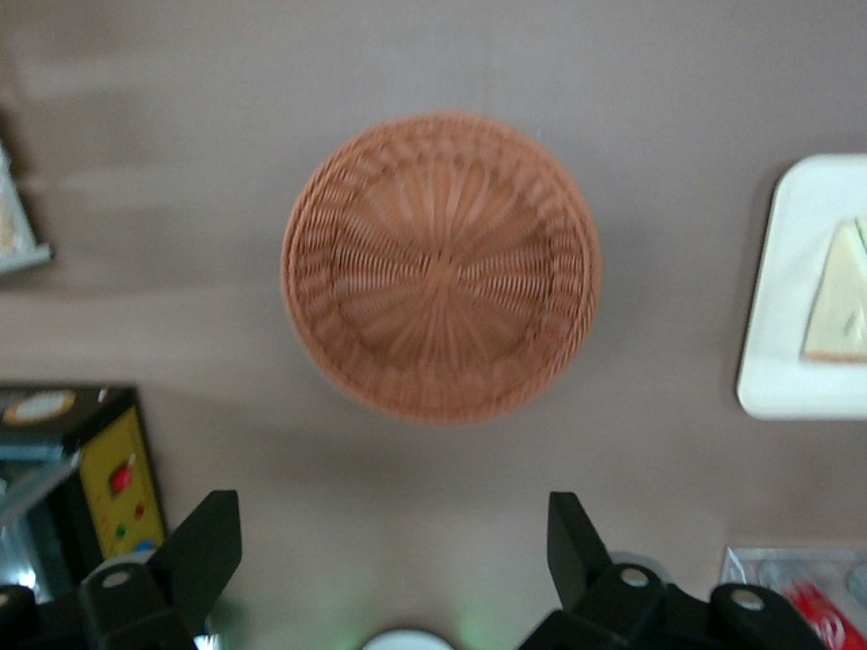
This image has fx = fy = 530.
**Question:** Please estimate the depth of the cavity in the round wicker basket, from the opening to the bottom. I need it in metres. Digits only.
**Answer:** 0.05

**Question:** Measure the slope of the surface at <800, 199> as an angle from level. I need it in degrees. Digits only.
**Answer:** 1

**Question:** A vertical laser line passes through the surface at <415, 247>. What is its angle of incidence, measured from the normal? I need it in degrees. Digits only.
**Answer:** 5

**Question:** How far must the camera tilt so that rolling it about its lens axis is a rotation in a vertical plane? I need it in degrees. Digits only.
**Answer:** 71

